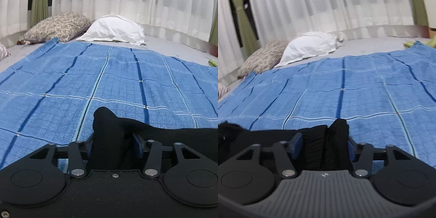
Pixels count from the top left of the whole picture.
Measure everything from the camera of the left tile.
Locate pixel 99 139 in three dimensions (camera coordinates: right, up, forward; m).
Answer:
(-0.012, -0.035, 0.143)

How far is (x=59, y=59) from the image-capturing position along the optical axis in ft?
1.287

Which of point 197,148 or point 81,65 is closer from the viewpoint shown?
point 197,148

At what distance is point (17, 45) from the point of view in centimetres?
85.5

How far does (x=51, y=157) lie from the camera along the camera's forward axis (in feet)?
0.243

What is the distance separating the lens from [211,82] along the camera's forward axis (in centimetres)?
35.6

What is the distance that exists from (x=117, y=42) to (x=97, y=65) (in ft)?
1.534

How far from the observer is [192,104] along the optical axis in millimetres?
244

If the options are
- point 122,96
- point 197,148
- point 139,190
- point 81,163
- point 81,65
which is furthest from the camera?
point 81,65

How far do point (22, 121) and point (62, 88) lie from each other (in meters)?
0.118

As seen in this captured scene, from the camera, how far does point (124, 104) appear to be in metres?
0.231

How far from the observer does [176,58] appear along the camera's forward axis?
0.485 metres

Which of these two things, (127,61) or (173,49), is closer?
(127,61)

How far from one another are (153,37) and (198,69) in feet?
3.064

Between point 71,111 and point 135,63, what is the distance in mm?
276

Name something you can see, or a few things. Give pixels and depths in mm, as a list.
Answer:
- blue checked blanket (115,84): 285 mm
- patterned pillow (57,25): 711 mm
- white pillow (115,28): 716 mm

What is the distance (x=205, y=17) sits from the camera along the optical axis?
835mm

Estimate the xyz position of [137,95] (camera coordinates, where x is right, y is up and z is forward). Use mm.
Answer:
(60, 28, 257)
